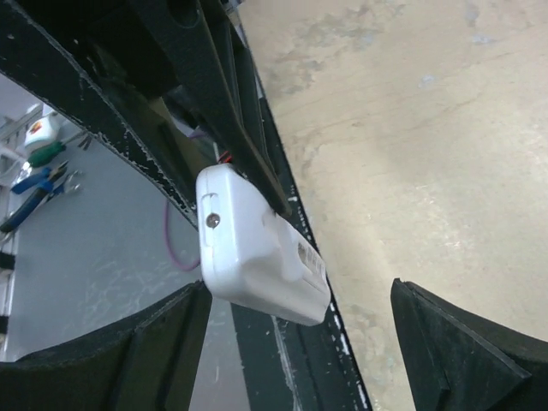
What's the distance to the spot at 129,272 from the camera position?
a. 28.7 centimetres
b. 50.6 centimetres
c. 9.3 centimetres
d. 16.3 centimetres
b.
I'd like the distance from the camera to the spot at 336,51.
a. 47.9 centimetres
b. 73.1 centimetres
a.
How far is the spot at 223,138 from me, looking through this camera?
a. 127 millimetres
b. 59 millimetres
a.
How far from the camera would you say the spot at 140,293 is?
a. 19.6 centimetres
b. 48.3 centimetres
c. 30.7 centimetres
b.
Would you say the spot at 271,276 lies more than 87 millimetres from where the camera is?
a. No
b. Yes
b.
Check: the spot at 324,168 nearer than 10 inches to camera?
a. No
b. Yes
a.
